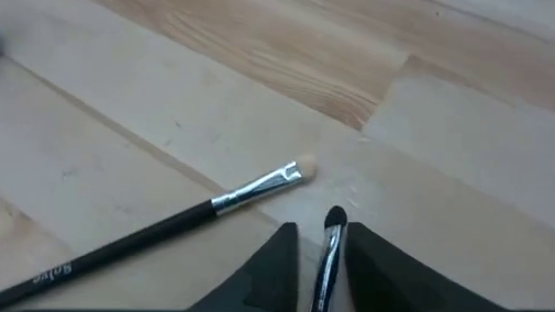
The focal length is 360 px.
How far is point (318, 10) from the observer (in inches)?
5.29

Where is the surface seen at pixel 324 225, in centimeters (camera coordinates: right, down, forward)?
(1.3, 1.9, 9.8)

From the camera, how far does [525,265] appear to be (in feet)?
0.29

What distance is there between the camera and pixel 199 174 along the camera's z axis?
0.11 meters

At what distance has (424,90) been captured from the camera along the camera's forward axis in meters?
0.12

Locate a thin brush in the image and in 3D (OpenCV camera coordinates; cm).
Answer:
(322, 277), at (1.2, 3.2, 9.1)

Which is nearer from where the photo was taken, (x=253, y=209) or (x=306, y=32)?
(x=253, y=209)

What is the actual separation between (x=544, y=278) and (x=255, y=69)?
0.10 meters

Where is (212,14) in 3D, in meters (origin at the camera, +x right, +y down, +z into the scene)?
(-0.024, -0.053, 0.136)

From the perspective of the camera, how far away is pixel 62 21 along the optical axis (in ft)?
0.45

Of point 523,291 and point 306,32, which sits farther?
point 306,32

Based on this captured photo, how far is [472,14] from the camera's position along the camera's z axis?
130 mm

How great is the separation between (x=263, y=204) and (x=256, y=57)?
5.4 cm

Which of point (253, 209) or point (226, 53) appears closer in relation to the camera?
point (253, 209)

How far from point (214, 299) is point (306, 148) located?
0.06m

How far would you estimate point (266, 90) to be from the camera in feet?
0.39

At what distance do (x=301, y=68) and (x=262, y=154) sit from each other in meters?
0.04

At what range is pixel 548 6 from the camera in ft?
0.43
